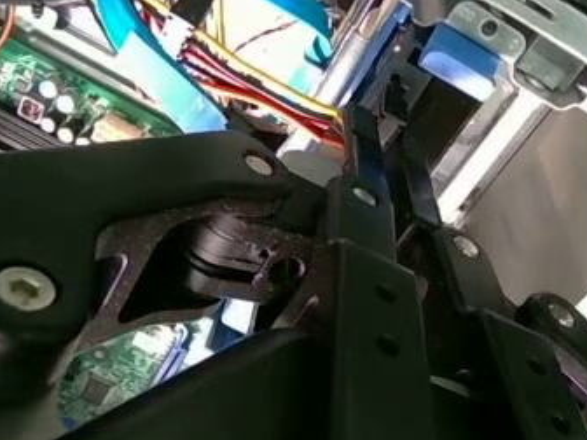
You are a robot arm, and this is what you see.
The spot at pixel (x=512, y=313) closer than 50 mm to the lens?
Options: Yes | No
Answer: No
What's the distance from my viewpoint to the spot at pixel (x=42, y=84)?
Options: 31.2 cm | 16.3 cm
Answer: 31.2 cm
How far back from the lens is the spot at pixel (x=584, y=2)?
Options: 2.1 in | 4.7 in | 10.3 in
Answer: 4.7 in
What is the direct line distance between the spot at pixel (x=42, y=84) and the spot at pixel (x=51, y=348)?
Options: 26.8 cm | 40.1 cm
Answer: 26.8 cm
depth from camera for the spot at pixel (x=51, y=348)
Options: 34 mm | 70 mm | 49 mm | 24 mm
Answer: 70 mm
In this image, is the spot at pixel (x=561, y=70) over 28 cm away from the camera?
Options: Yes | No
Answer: No
